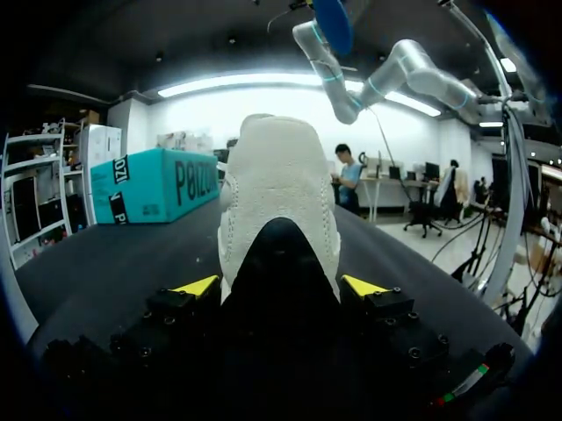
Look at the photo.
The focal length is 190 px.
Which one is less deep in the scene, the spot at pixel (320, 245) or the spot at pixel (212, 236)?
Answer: spot at pixel (320, 245)
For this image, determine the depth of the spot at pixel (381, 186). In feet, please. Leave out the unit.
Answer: 11.1
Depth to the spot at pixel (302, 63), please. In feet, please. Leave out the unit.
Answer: 8.1
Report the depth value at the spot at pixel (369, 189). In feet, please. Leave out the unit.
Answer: 10.3
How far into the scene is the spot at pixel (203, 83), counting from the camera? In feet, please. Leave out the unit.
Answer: 7.8
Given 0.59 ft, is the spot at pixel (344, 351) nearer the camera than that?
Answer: Yes
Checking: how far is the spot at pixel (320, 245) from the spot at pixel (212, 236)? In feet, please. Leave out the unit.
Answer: 0.8
